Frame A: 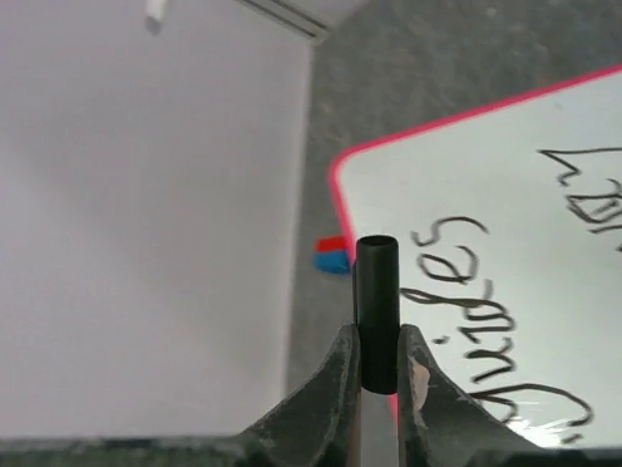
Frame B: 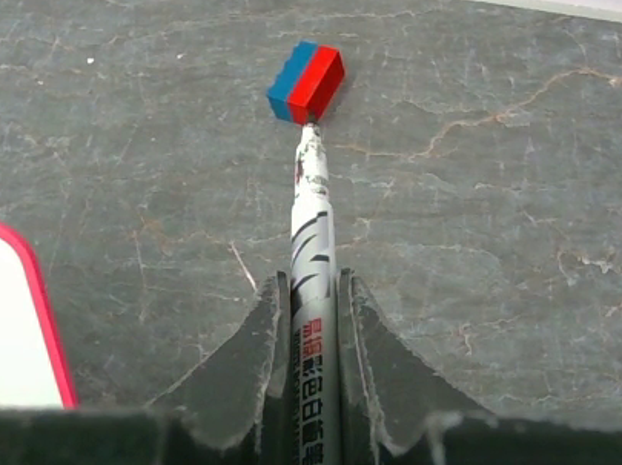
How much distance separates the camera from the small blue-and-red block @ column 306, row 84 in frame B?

approximately 55.8 centimeters

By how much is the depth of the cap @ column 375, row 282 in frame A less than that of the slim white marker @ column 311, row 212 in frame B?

2.1 centimeters

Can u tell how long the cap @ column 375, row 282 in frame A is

approximately 4.1 centimeters

